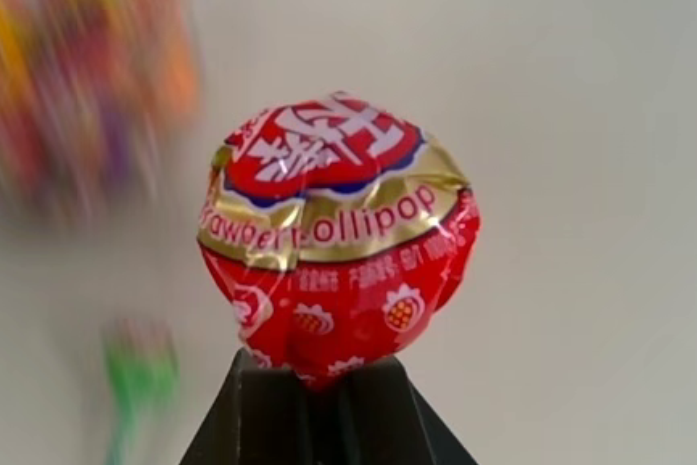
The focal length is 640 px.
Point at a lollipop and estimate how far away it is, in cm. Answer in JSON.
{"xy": [342, 219], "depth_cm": 7.2}
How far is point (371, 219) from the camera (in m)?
0.072
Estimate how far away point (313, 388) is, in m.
0.079
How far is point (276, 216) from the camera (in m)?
0.073
